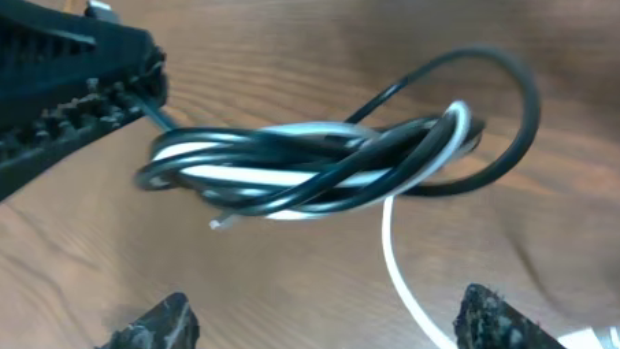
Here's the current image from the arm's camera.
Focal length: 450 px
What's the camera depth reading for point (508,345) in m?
roughly 0.076m

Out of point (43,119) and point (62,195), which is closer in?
point (43,119)

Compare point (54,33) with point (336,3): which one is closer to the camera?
point (54,33)

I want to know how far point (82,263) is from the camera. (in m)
roughly 0.531m

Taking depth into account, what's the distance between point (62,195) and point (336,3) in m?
roughly 0.468m

